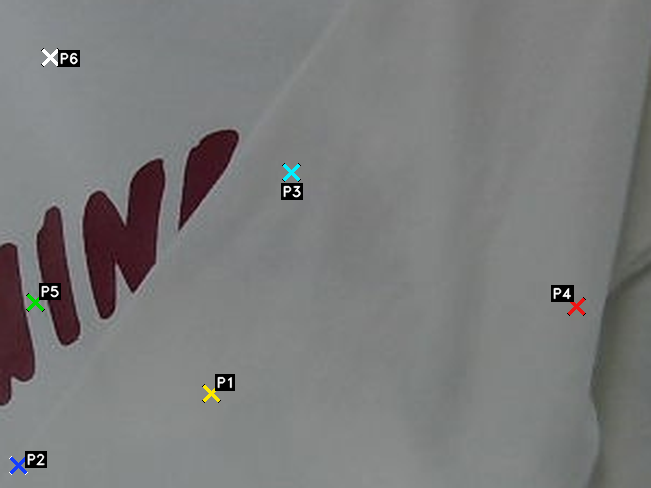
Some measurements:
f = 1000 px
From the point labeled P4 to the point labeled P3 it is 9 centimetres.
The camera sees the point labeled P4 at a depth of 26 centimetres.
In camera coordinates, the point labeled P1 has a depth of 31 centimetres.
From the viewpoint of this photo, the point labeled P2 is 34 centimetres away.
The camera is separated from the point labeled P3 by 30 centimetres.
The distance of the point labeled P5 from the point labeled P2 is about 6 centimetres.
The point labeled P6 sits 34 centimetres from the camera.
